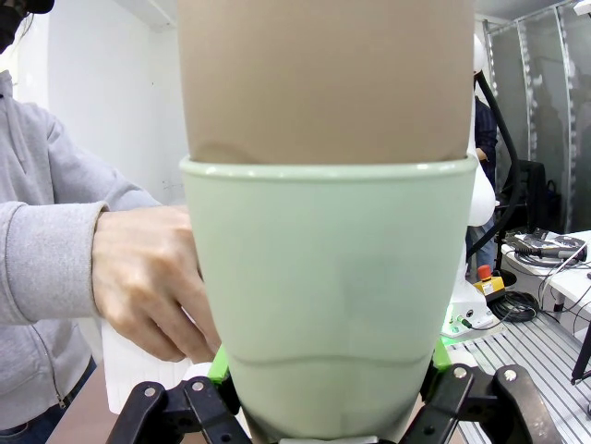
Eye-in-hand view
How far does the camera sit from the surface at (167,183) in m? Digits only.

3.3

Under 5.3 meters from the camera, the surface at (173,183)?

yep

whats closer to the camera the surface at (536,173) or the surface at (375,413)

surface at (375,413)

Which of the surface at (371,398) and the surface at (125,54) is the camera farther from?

surface at (125,54)

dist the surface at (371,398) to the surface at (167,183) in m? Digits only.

3.5

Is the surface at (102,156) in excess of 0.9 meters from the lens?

yep

